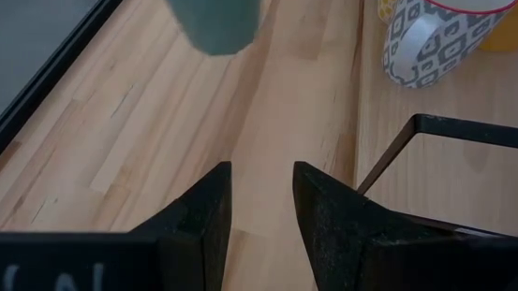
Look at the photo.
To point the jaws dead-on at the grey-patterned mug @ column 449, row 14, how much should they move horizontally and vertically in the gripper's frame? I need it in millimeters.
It's 153 mm to the right and 57 mm up in the gripper's frame.
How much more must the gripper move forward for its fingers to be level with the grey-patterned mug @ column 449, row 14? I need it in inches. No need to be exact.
6 in along the approach axis.
